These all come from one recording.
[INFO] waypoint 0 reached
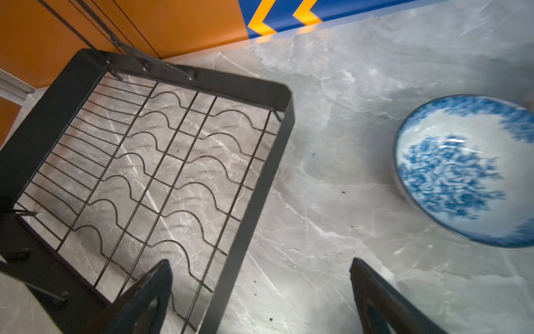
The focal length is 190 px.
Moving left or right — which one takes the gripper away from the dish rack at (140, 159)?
right
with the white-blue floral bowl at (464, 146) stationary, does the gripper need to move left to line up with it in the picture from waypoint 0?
No.
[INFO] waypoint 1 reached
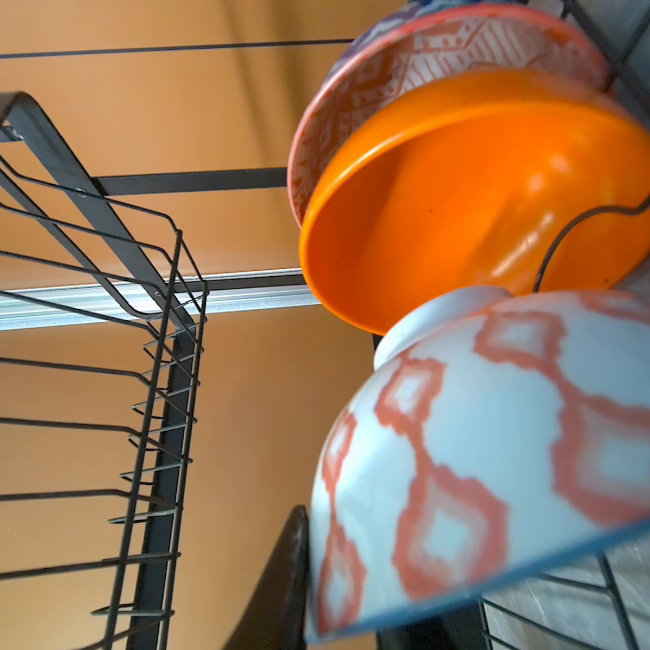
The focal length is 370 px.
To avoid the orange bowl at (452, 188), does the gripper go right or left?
left
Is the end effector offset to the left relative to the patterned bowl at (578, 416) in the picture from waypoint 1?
Yes.
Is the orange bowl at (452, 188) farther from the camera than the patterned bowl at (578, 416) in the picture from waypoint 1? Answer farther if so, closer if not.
farther
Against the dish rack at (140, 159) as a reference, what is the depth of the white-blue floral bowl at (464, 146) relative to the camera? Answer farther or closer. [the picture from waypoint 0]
closer
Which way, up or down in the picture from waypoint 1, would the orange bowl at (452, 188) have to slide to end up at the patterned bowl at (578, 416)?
down
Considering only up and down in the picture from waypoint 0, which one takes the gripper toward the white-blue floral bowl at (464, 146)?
up
